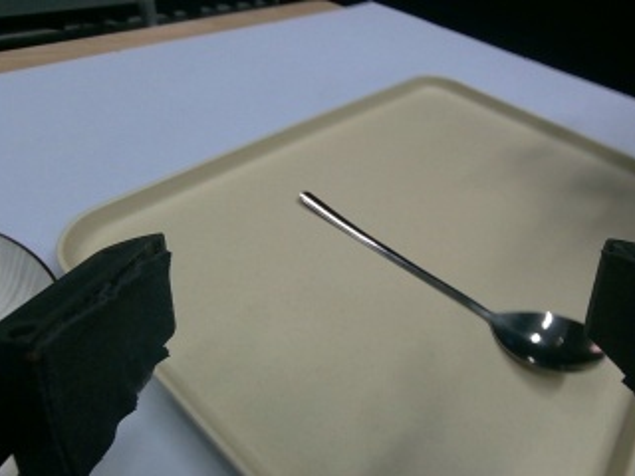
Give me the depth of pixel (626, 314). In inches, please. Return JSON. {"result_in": 2.9}
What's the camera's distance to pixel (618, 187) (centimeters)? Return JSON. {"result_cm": 33.1}
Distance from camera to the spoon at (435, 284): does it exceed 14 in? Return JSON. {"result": false}
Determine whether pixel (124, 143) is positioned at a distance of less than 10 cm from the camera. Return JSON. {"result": false}
